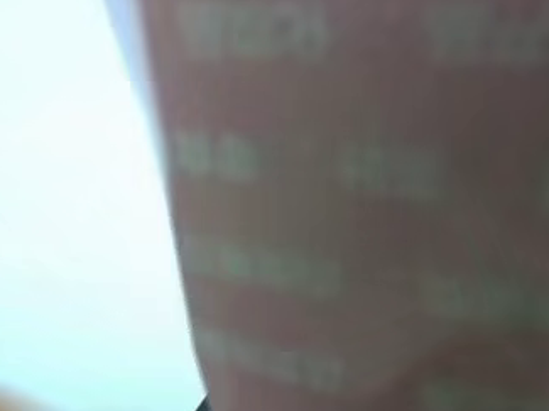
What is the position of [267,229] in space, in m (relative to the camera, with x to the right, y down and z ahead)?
(-0.001, 0.003, 0.082)

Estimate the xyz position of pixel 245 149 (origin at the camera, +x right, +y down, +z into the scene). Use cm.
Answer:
(-0.3, -0.7, 8.5)

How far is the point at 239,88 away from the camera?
8.5 centimetres

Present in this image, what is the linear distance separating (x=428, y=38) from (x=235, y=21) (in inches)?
1.00

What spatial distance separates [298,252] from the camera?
0.08m

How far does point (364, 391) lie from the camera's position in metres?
0.07

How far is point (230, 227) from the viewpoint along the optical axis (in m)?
0.09

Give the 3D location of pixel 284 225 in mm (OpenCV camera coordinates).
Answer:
(1, 2, 80)

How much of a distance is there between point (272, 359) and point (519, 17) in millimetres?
46

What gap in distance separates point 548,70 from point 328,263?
3.1 centimetres

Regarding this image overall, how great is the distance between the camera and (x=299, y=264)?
7.8 cm

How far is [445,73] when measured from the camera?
0.07m

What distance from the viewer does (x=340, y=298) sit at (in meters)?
0.07

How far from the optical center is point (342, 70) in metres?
0.08

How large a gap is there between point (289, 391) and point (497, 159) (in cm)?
3.4

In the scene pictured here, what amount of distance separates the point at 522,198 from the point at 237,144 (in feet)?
0.12

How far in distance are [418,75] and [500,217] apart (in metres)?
0.02

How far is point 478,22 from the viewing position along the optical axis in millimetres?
71
